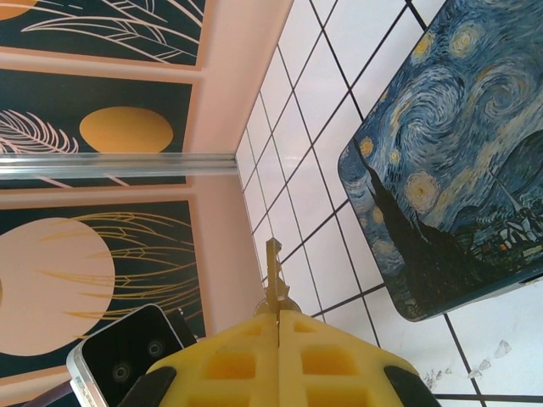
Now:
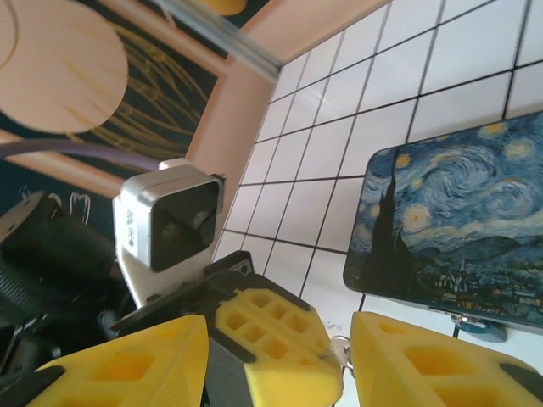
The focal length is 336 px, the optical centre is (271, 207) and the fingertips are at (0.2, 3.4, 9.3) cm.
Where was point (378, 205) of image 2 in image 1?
[376, 207]
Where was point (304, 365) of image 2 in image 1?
out of view
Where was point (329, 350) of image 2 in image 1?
out of view
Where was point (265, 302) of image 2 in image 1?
out of view
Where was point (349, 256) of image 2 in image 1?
[387, 283]
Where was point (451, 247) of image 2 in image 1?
[484, 191]
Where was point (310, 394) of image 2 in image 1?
out of view
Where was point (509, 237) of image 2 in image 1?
[539, 130]
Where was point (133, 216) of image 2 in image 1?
out of view
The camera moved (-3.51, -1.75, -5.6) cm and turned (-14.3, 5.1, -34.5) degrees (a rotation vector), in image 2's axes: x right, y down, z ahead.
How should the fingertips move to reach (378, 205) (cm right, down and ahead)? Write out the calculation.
Same point in image 1: (376, 207)
Lens distortion: small
With the camera's turn undone = (376, 207) rotated by (14.3, -5.1, 34.5) degrees = (353, 178)
Parallax in y = 178 - 205 = -27 px
Pixels from centre = 178 - 207 = -29 px
Depth = (focal length * move down - pixels from centre * move ahead) / parallax = (336 * (-1.75) - (-29) * (-5.6)) / (-27) = (-588 - 162.4) / (-27) = -750.4 / (-27) = 27.8 cm
Right of the camera = (x - centre x) * depth / focal length = (378 - 271) * 27.8 / 336 = 8.9 cm
Down from the camera = (y - centre y) * depth / focal length = (205 - 207) * 27.8 / 336 = -0.2 cm
Offset = (right, down, depth) - fingertips = (8.9, -0.2, 27.8) - (0.2, 3.4, 9.3) = (8.7, -3.6, 18.5) cm
Between the fingers? no
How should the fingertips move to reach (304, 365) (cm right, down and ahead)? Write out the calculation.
Same point in image 1: out of view, so can't triangulate
Depth by eye: about 13.6 cm
Right of the camera = (x - centre x) * depth / focal length = (304 - 271) * 13.6 / 336 = 1.3 cm
Down from the camera = (y - centre y) * depth / focal length = (365 - 207) * 13.6 / 336 = 6.4 cm
Offset = (right, down, depth) - fingertips = (1.3, 6.4, 13.6) - (0.2, 3.4, 9.3) = (1.1, 3.0, 4.3) cm
Between the fingers? no
